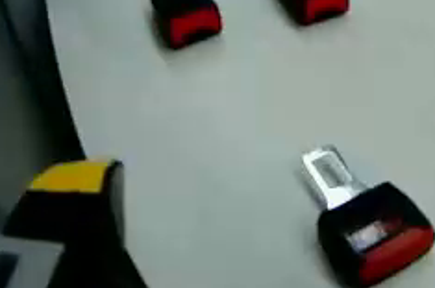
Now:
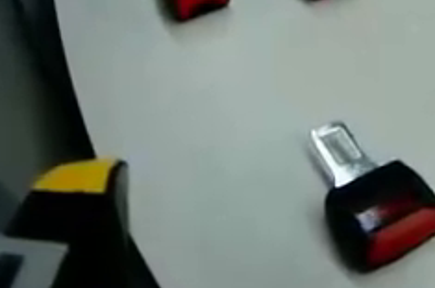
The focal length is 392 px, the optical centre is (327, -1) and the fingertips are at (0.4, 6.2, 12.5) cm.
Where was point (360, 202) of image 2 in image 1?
[351, 223]
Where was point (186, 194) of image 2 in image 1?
[183, 217]
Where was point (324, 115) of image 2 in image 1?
[315, 140]
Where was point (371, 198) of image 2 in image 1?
[362, 219]
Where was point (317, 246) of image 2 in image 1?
[310, 266]
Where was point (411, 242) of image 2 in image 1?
[402, 262]
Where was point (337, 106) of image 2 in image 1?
[328, 130]
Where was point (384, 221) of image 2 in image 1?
[374, 241]
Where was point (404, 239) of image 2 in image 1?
[395, 258]
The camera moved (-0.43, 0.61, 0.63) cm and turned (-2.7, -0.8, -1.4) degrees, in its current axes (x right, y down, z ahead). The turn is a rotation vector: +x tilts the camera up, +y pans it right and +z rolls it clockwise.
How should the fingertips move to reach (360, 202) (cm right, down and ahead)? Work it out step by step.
Match in image 1: (351, 223)
Lens distortion: too large to triangulate
Estimated depth: about 16.6 cm
Right of the camera: about 1.5 cm
Down from the camera: about 9.5 cm
From the fingertips = (right, down, depth) - fingertips = (1.5, 9.5, 16.6) - (0.4, 6.2, 12.5) = (1.1, 3.3, 4.1) cm
Is that point where the fingertips would close? no
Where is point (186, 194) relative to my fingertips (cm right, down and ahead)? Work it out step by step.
Match in image 1: (183, 217)
Lens distortion: too large to triangulate
Estimated depth: about 18.4 cm
Right of the camera: about -7.7 cm
Down from the camera: about 10.6 cm
From the fingertips = (right, down, depth) - fingertips = (-7.7, 10.6, 18.4) - (0.4, 6.2, 12.5) = (-8.1, 4.4, 5.9) cm
Is that point where the fingertips would close? no
